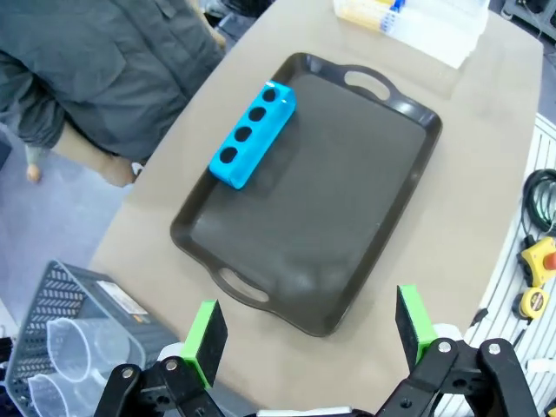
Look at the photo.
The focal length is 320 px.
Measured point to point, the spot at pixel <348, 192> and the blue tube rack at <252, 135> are 6.5 in apart.
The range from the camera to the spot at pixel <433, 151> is 18.3 in.
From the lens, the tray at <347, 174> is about 18.5 in away.
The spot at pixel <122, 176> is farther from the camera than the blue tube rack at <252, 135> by 14.4 in.
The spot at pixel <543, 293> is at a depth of 18.1 in.
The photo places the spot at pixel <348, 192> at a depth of 18.3 in.
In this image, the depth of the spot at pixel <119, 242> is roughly 19.8 in.
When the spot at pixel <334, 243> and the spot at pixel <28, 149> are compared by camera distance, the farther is the spot at pixel <28, 149>.
